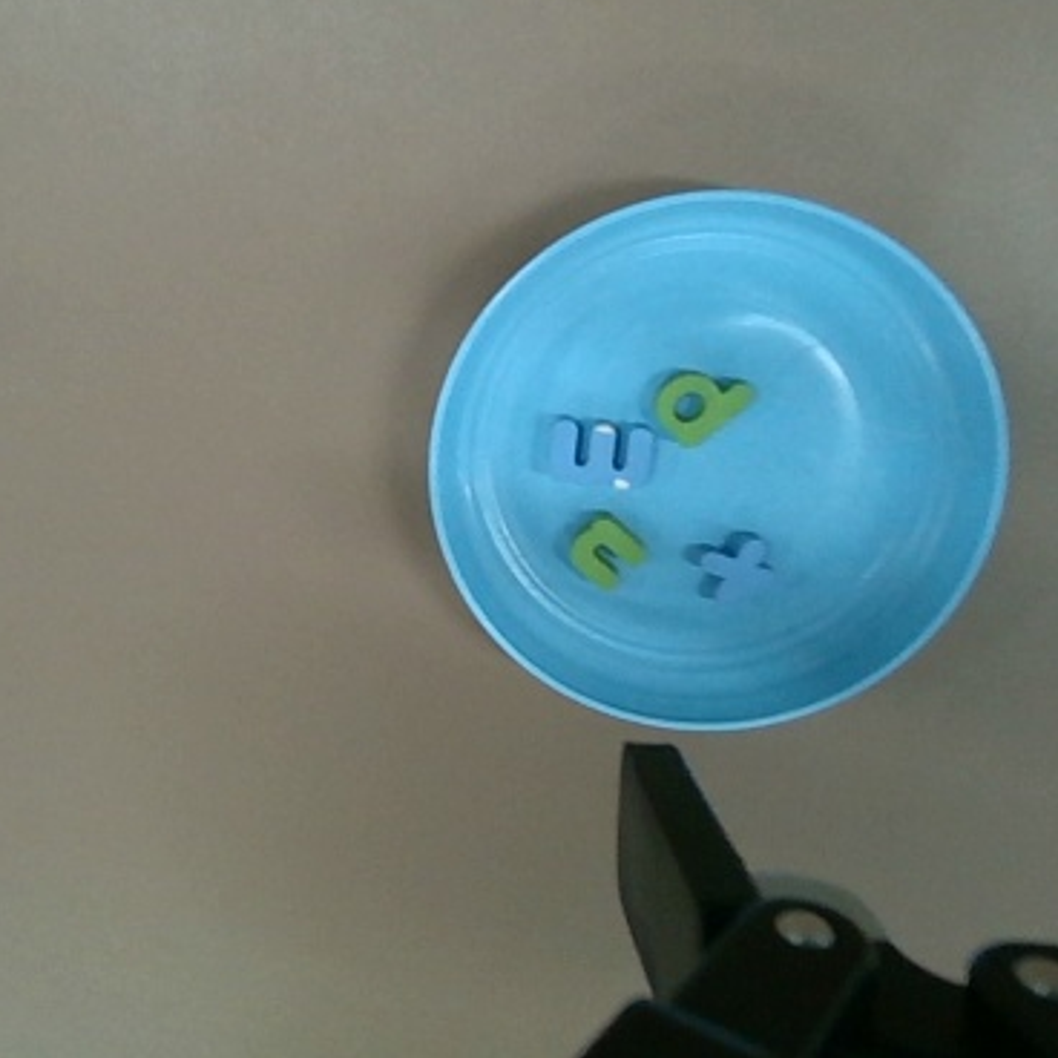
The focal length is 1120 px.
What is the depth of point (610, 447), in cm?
41.3
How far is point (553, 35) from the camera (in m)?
0.394
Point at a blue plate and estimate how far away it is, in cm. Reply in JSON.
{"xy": [723, 424], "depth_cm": 41.3}
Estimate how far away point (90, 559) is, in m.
0.457
